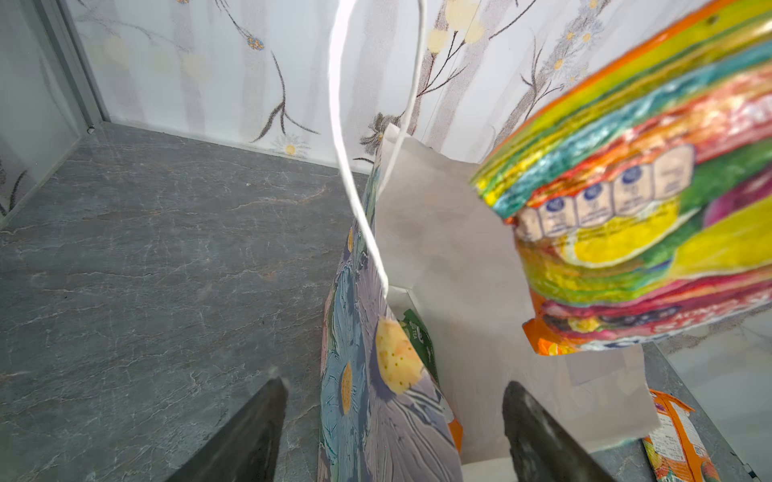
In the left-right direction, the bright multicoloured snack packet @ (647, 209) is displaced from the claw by seven centimetres right.
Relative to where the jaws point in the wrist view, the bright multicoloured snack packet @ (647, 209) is six centimetres up.
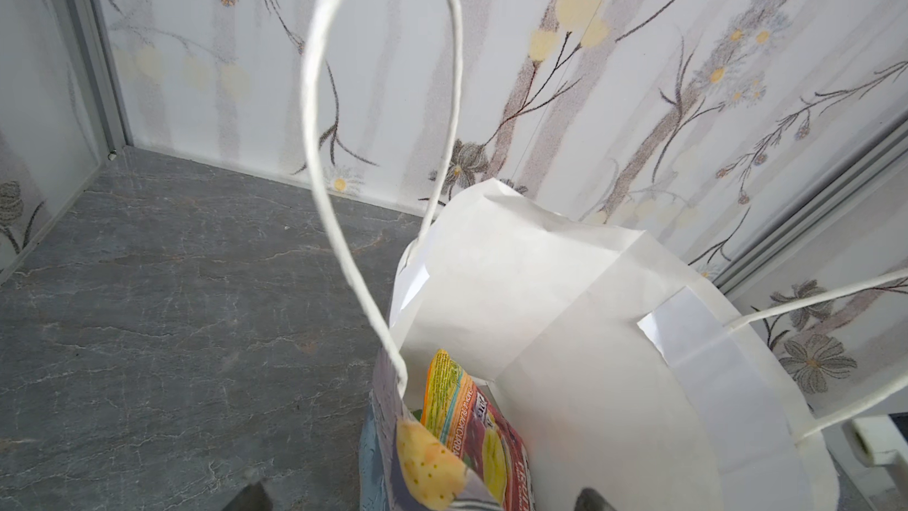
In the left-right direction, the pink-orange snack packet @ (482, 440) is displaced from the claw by five centimetres right.
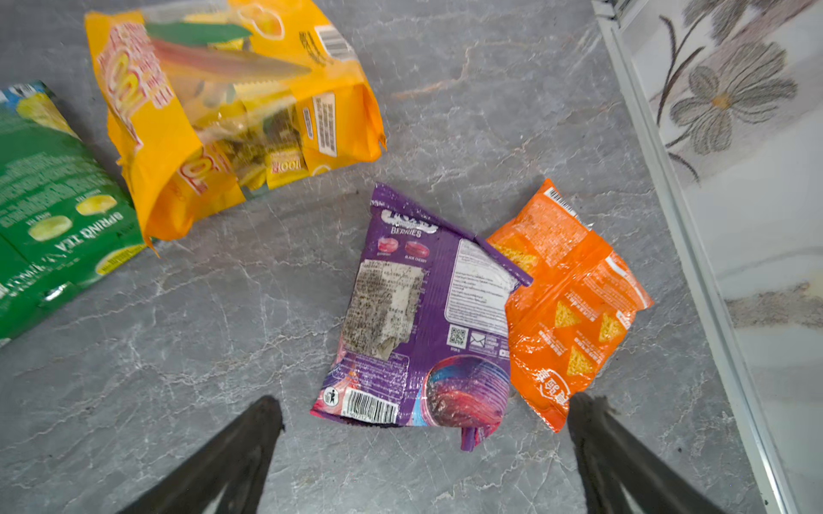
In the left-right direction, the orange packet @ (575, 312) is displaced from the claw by twelve centimetres right.
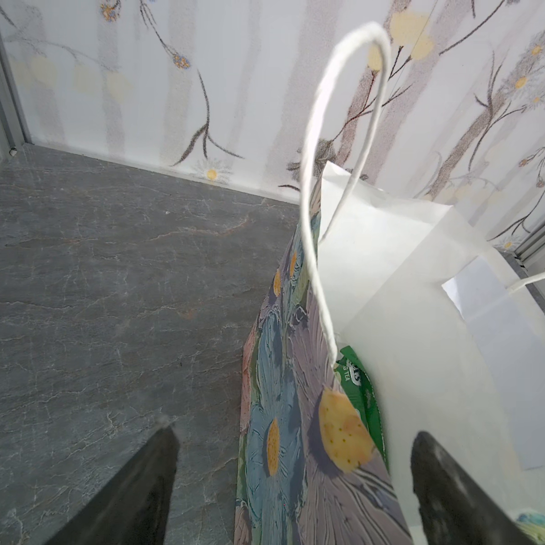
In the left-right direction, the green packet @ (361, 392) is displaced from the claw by seven centimetres right.
